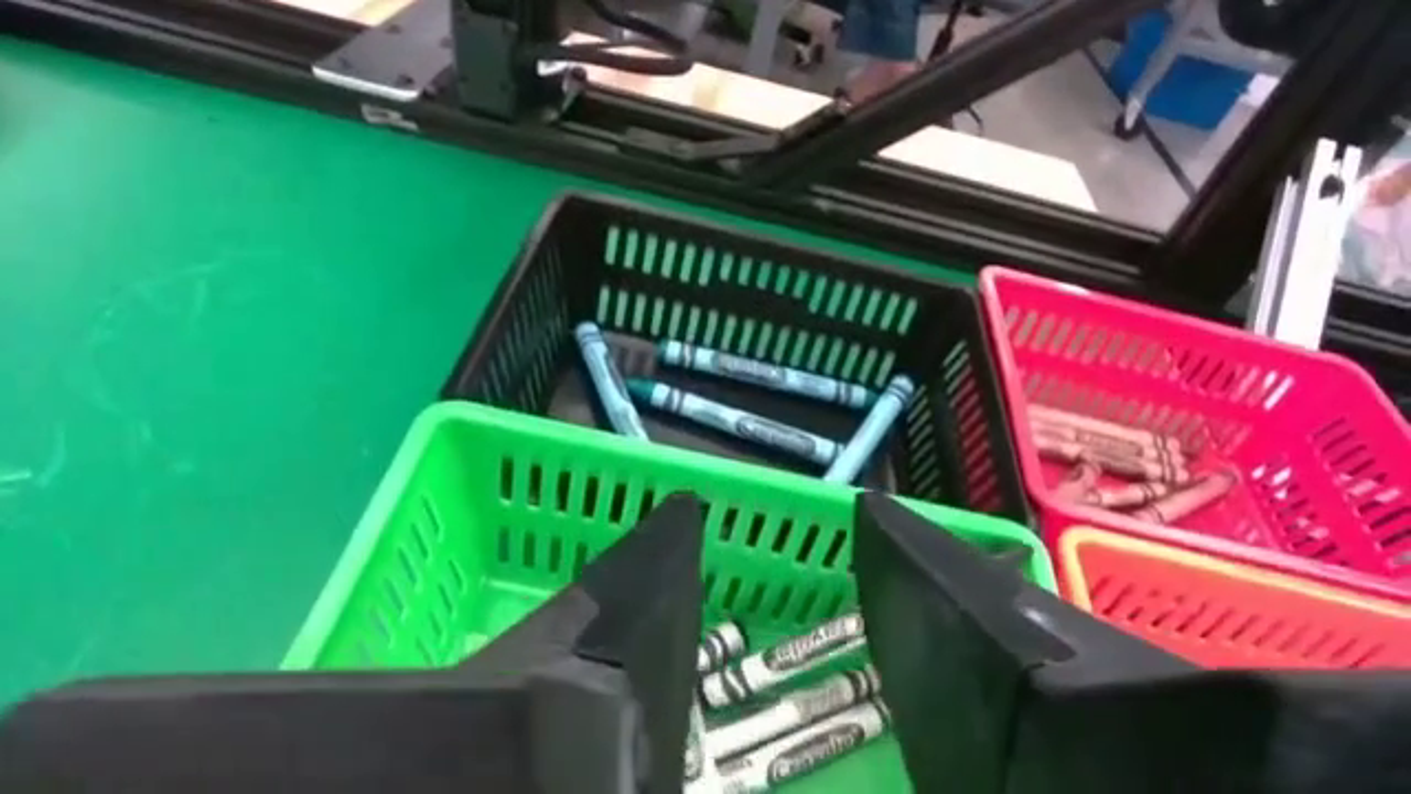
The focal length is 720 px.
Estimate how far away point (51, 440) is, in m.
0.198
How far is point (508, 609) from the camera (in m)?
0.191
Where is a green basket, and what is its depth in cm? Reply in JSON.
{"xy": [512, 495], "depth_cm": 17.7}
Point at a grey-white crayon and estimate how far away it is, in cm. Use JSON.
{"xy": [733, 684], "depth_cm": 18.3}
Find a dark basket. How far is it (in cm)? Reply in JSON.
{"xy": [633, 267], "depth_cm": 25.1}
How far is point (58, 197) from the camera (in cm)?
26.4
